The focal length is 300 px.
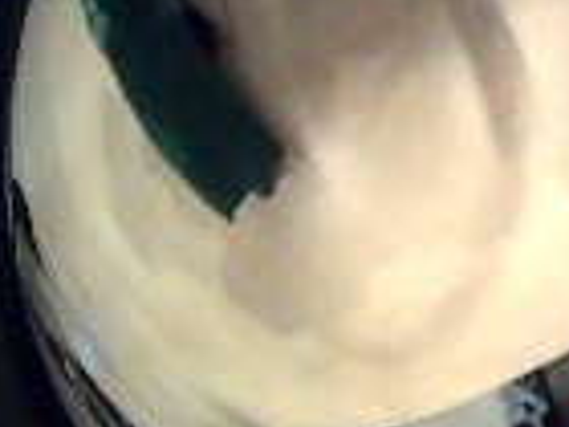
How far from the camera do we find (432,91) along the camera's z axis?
0.10 meters

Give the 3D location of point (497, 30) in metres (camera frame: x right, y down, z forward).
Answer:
(0.063, -0.065, 0.079)

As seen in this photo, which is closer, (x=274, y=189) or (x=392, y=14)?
(x=392, y=14)

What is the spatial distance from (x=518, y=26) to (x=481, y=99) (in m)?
0.03

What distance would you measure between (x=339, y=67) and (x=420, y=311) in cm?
11.9

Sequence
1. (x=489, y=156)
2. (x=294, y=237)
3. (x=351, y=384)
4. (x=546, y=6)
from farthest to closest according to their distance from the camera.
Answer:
1. (x=351, y=384)
2. (x=294, y=237)
3. (x=489, y=156)
4. (x=546, y=6)

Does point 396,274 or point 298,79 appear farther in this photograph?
point 396,274

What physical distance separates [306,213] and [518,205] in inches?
3.61

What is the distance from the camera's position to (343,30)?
10.6cm

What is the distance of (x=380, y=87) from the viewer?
10.8 cm

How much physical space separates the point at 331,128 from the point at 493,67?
0.217 ft

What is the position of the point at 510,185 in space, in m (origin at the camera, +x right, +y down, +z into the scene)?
(0.085, -0.010, 0.102)

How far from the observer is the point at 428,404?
19.8 centimetres

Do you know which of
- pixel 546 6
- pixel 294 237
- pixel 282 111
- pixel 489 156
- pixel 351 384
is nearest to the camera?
pixel 546 6

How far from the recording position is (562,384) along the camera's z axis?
43.37 inches

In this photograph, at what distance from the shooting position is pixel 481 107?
3.71 inches

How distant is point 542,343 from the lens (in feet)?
0.46

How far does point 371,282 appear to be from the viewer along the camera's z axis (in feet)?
0.50

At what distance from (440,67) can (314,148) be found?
5.8 cm

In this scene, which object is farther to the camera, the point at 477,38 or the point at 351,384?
the point at 351,384

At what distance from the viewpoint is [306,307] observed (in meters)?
0.18

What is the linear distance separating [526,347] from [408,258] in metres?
0.10

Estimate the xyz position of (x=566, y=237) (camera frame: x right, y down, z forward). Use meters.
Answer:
(0.120, 0.018, 0.102)
